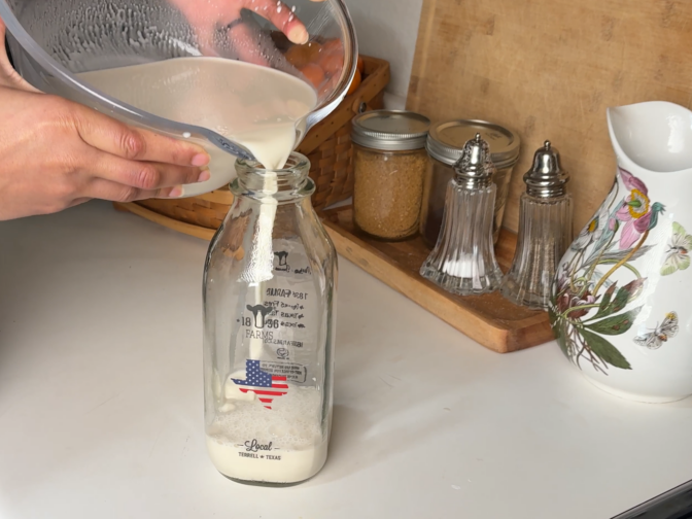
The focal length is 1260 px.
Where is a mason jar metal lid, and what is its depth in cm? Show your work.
Pixel: (463, 132)
Endpoints: (428, 137), (519, 146)
Apparent span = √((519 - 428)² + (146 - 137)²) = 91 px
True span ≈ 8.4 cm
Depth = focal length × true span / apparent span = 1260 × 8.4 / 91 = 116.3 cm
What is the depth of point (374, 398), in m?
1.006
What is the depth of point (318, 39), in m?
0.949
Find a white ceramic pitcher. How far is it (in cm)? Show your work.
Pixel: (662, 261)
Endpoints: (636, 398), (689, 111)
Apparent span = √((689 - 636)² + (398 - 111)²) = 292 px
True span ≈ 22.4 cm
Depth = focal length × true span / apparent span = 1260 × 22.4 / 292 = 96.7 cm
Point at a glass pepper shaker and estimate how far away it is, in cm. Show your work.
Pixel: (541, 231)
Endpoints: (530, 307), (549, 142)
Apparent span = √((549 - 530)² + (307 - 142)²) = 166 px
True span ≈ 14.7 cm
Depth = focal length × true span / apparent span = 1260 × 14.7 / 166 = 111.6 cm
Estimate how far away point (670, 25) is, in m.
1.048
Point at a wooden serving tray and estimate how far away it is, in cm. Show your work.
Pixel: (442, 303)
Endpoints: (323, 222), (547, 341)
Apparent span = √((547 - 323)² + (341 - 222)²) = 254 px
True span ≈ 22.6 cm
Depth = focal length × true span / apparent span = 1260 × 22.6 / 254 = 112.1 cm
